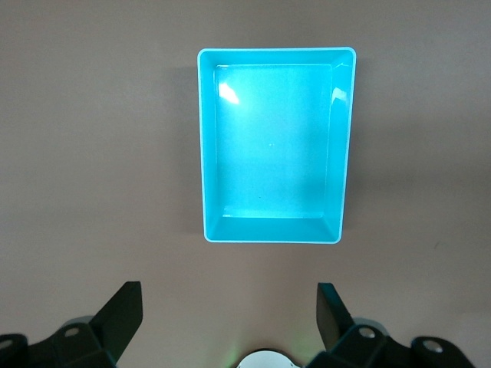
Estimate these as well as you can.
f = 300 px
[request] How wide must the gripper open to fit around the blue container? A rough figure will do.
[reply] Roughly 24 cm.
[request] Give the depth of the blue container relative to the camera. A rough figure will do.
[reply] 57 cm, roughly.
